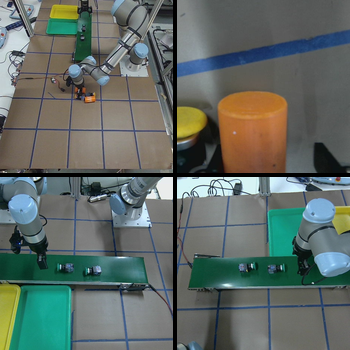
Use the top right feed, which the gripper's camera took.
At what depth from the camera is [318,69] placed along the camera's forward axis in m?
0.138

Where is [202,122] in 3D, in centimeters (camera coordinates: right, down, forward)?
(-4.2, 2.5, 11.9)

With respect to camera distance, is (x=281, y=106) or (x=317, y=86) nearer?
(x=281, y=106)

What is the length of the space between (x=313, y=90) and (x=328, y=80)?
1.4cm

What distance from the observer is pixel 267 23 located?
12.4cm

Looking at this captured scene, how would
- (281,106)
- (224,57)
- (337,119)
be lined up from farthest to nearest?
(337,119) > (224,57) > (281,106)

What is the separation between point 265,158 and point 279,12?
9.8cm

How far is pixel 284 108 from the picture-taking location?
108mm

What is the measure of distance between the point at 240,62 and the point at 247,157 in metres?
0.067

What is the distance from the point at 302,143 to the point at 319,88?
0.052 metres

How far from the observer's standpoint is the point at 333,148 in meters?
0.161

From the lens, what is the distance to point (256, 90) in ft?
0.452

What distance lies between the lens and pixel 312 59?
135 mm

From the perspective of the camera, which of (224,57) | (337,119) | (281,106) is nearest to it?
(281,106)

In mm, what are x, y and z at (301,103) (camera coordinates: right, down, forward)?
(32, 14, 145)

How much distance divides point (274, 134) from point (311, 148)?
0.071 meters

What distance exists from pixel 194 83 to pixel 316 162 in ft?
0.381

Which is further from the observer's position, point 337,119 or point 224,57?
point 337,119

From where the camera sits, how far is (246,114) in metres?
0.098

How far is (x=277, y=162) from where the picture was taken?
11.1 cm

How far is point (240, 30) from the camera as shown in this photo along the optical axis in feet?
0.406

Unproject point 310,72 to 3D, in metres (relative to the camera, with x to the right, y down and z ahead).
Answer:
(0.036, -0.011, 0.138)

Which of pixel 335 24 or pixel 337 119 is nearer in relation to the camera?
pixel 335 24
